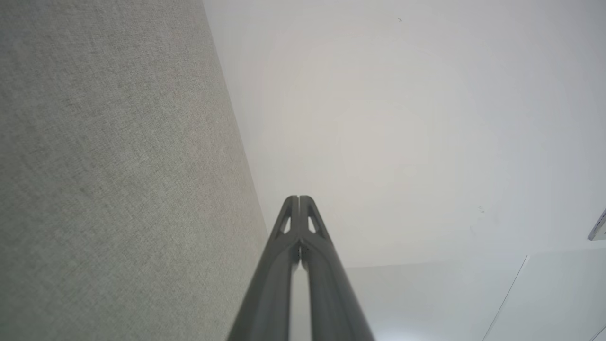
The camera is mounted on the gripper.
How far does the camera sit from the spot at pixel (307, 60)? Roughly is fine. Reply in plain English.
In this image, the depth of the spot at pixel (307, 60) is roughly 51 cm.
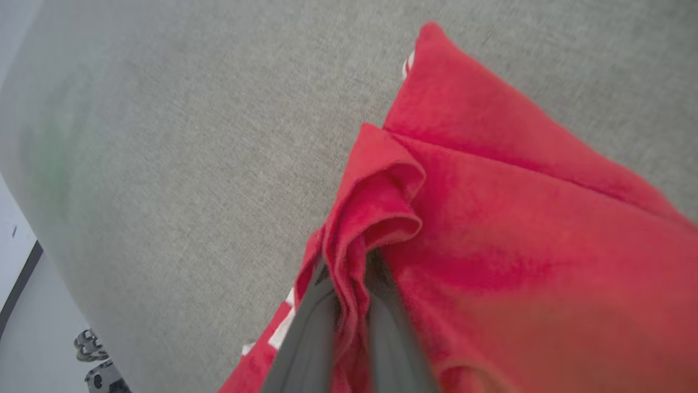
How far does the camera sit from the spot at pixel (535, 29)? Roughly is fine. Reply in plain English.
In this image, the depth of the spot at pixel (535, 29) is roughly 11 cm.
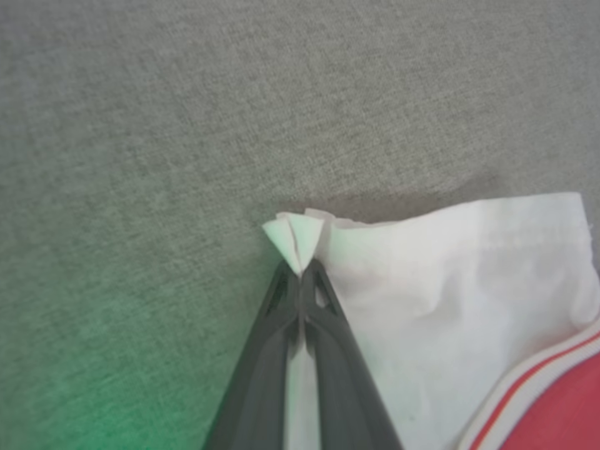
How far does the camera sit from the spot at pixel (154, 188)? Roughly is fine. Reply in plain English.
In this image, the depth of the spot at pixel (154, 188) is roughly 9 cm.
